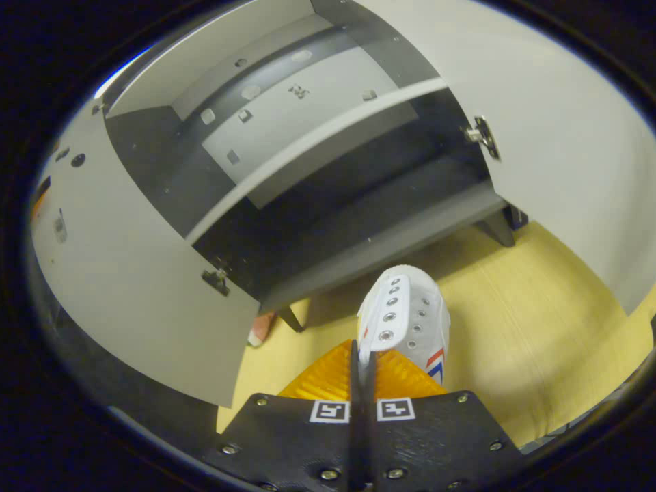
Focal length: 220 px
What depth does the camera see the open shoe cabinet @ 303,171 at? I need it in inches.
23.0 inches, roughly.

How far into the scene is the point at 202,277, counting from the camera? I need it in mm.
Depth: 341 millimeters.

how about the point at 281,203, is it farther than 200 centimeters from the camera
Nope.

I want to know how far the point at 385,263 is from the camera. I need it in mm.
About 326 millimeters from the camera.

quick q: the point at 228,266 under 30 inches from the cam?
Yep.

